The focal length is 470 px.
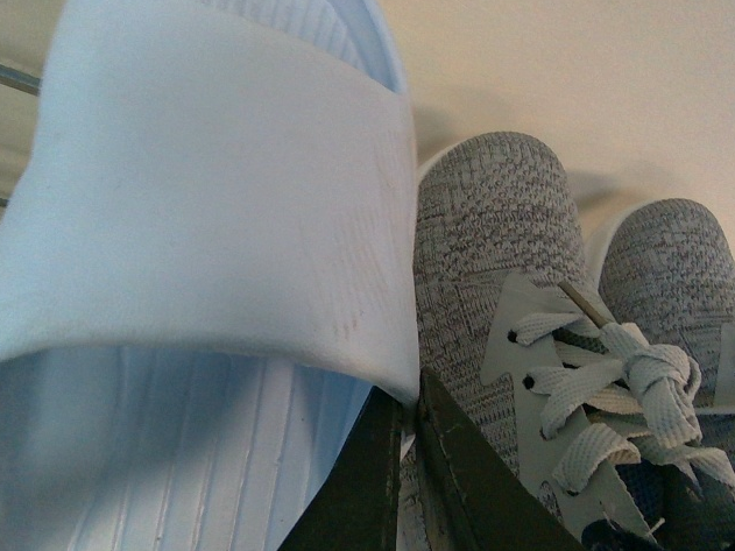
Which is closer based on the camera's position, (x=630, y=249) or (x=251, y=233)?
(x=251, y=233)

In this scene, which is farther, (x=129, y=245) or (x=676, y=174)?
(x=676, y=174)

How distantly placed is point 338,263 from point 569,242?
11.6 centimetres

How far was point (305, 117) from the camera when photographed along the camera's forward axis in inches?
3.50

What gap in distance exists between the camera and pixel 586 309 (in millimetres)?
130

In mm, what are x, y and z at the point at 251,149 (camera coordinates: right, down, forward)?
(-20, -22, 80)

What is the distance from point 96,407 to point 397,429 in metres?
0.084

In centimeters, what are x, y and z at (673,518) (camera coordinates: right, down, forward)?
(8.1, 6.4, 12.0)

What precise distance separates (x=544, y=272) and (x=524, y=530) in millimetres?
105

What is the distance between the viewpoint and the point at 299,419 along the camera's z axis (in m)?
0.123

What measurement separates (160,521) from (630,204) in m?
0.272

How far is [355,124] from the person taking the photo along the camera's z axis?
0.323ft

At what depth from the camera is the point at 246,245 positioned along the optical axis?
0.240ft

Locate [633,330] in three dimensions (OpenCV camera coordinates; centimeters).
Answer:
(7.3, 1.5, 12.7)

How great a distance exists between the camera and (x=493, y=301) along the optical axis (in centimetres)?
14.4

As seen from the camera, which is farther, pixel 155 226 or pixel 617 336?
pixel 617 336

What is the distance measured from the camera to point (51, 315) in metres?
0.064

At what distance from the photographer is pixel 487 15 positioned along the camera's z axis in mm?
172

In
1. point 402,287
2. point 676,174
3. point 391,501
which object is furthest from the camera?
point 676,174

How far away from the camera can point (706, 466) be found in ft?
0.378

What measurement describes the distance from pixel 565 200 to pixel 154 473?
0.166 meters

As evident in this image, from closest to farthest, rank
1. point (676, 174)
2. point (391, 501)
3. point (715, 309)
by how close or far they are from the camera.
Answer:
1. point (391, 501)
2. point (715, 309)
3. point (676, 174)

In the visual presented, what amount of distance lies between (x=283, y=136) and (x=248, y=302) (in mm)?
33
